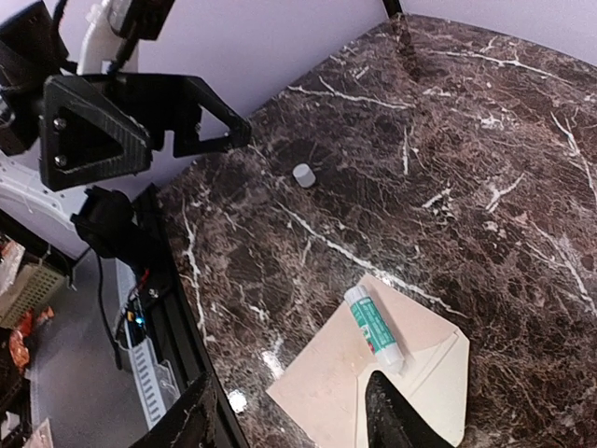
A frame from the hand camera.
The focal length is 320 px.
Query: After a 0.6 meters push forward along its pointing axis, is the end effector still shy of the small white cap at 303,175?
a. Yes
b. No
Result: b
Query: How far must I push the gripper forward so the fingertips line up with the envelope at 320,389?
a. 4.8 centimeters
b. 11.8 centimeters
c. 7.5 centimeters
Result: b
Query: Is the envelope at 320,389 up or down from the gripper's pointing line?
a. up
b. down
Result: b
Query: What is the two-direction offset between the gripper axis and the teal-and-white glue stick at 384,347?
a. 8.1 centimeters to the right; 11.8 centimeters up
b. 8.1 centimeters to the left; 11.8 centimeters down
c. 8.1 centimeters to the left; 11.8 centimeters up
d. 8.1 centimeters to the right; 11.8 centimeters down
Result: d
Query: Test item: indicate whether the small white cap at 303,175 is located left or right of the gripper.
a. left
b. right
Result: b
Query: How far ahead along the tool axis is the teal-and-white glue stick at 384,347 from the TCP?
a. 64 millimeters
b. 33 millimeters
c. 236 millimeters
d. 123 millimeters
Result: d
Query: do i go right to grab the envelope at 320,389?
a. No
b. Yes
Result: b
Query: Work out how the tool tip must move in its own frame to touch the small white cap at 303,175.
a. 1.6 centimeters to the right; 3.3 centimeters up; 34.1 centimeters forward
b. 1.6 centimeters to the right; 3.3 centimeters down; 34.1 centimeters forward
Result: b
